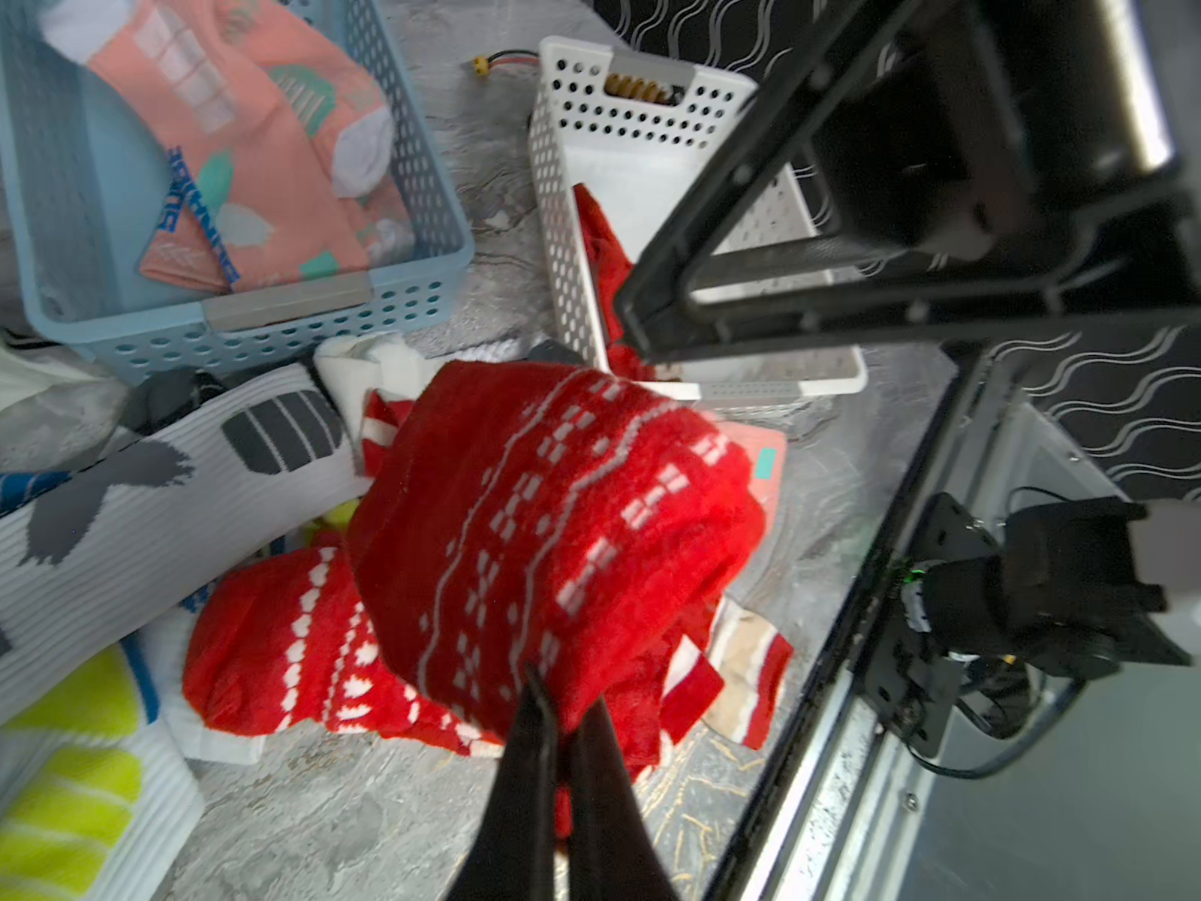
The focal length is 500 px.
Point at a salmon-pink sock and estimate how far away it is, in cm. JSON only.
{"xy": [199, 91], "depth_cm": 30.3}
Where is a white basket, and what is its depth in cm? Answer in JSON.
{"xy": [630, 148], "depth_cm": 48.8}
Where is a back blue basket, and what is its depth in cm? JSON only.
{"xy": [84, 170], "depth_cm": 31.4}
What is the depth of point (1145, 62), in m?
0.066
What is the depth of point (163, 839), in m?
0.212
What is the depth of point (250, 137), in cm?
30.8
